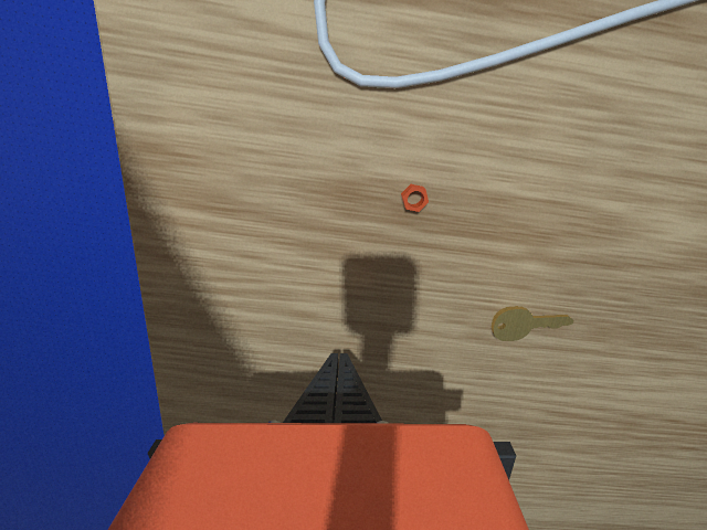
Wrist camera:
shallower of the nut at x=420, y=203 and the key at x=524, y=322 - the nut
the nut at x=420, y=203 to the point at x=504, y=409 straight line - 140 mm
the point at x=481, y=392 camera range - 189 mm
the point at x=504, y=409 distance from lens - 195 mm
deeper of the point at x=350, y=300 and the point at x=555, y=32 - the point at x=350, y=300
